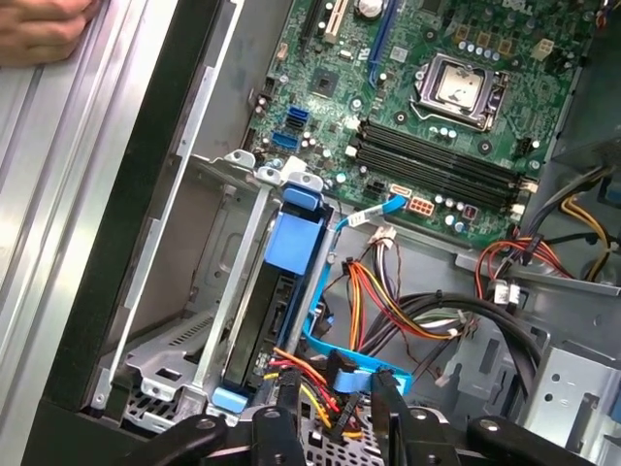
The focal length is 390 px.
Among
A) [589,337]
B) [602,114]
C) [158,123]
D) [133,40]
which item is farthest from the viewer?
[133,40]

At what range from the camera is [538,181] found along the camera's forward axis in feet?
1.025

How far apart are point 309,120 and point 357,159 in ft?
0.180

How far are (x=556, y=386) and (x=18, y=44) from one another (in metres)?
0.470

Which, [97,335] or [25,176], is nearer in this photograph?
[97,335]

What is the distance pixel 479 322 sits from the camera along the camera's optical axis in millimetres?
285

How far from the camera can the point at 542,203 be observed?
33.0 cm

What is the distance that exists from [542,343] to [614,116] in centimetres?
16.8

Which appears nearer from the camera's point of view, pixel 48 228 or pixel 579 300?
pixel 579 300

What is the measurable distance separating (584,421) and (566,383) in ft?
0.065

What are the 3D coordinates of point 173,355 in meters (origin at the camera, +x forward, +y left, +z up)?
(0.227, 0.081, -0.070)

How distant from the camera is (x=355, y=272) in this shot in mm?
291

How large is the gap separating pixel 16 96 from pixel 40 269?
0.167 m

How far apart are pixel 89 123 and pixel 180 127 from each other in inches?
9.41

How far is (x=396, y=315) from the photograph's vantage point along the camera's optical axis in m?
0.263

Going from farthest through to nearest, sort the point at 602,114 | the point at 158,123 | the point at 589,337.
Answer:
the point at 602,114 → the point at 589,337 → the point at 158,123

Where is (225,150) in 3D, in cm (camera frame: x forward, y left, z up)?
(30.3, 6.7, 6.9)

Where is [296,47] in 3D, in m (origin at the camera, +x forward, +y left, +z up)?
(0.335, 0.012, 0.167)

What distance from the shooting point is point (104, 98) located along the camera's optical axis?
0.360 metres

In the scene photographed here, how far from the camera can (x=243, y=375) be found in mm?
195

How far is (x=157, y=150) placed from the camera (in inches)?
6.99

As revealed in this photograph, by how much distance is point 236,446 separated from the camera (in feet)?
0.325

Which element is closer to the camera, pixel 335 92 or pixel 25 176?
pixel 335 92
